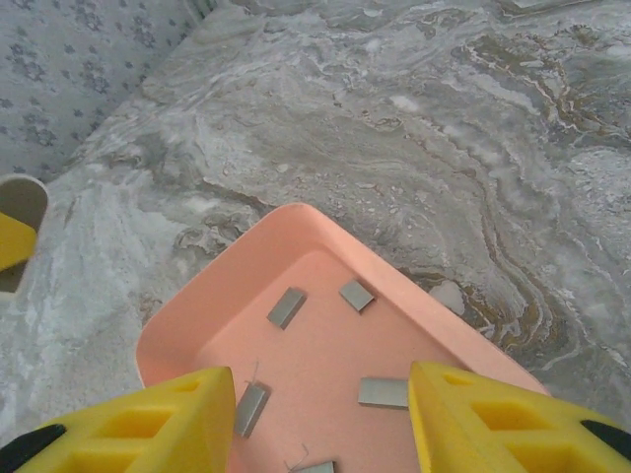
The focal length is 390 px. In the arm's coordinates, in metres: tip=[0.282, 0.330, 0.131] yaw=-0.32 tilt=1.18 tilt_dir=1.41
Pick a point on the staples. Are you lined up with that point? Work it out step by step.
Staples: pixel (286, 306)
Where the gripper would land if it went straight down: (413, 460)
Gap right in the picture ≈ -0.062 m
Gap up in the picture ≈ 0.087 m
Picture right, in the arm's axes = (cos(yaw), sin(yaw)) = (cos(-0.32), sin(-0.32)) = (0.949, -0.315)
Picture up, in the arm's axes = (-sin(yaw), cos(yaw)) = (0.315, 0.949)
Move = gap right × picture right + gap up × picture up = -0.062 × (0.949, -0.315) + 0.087 × (0.315, 0.949) = (-0.031, 0.102) m
Target = tip + move = (0.282, 0.330) + (-0.031, 0.102) = (0.251, 0.432) m
Length of the move = √((-0.031)² + 0.102²) = 0.107 m
Lined up (within 0.02 m)? 0.107 ≥ 0.02, so no
